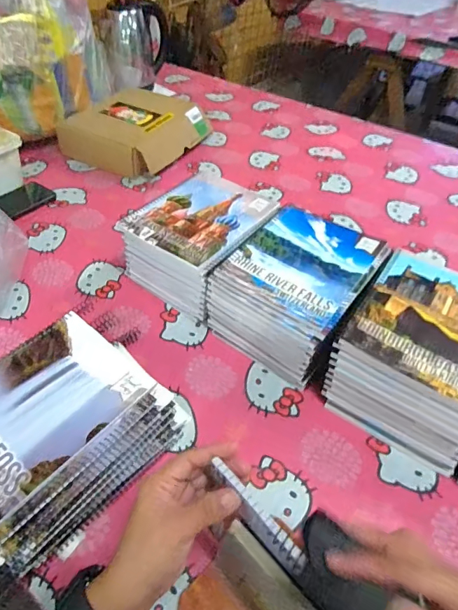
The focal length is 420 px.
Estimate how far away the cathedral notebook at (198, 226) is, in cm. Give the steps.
Edge pixels: (116, 229), (278, 205)
True span: about 23.9 cm
Span in pixels = sqrt((278 - 116)^2 + (229 - 205)^2) = 164 px
Distance from the camera = focal length * true span / span in pixels = 420 * 23.9 / 164 = 61.2 cm
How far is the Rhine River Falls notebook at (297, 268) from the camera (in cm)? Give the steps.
Edge pixels: (262, 227), (355, 297)
True span: about 15.2 cm
Span in pixels = sqrt((355 - 262)^2 + (297 - 227)^2) = 116 px
Distance from the camera = focal length * true span / span in pixels = 420 * 15.2 / 116 = 55.0 cm
